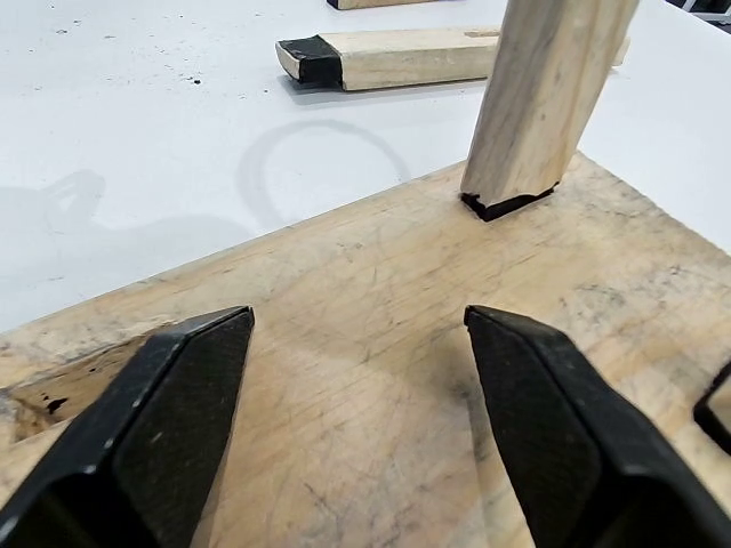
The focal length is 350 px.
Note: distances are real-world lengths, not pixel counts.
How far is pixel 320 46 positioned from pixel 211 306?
0.170 meters

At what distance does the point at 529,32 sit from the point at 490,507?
0.134 meters

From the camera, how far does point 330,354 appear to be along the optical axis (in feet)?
0.332

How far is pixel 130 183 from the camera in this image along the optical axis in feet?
0.502

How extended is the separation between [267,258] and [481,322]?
7.3 cm

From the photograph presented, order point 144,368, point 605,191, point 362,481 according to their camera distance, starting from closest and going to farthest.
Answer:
point 144,368
point 362,481
point 605,191

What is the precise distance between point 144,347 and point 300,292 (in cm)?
5.1

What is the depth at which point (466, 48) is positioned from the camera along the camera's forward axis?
21.1 cm

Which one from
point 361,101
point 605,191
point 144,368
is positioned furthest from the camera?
point 361,101

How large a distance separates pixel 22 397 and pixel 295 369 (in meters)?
0.065

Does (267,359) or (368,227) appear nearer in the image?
(267,359)

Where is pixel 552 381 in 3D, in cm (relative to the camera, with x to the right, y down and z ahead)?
(3.3, 1.6, 6.1)

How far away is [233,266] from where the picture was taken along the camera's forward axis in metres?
0.117

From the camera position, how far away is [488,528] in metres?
0.082

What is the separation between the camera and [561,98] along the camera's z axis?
116 mm

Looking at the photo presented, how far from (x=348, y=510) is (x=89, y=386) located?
0.243 feet

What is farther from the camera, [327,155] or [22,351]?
[327,155]

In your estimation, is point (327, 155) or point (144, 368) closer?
point (144, 368)

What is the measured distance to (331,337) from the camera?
104 millimetres

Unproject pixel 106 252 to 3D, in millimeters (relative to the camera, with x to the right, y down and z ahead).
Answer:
(-96, -15, 131)

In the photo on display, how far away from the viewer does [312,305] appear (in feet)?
0.360

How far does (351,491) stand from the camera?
83mm

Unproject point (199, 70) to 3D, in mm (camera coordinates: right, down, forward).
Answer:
(-99, -136, 210)
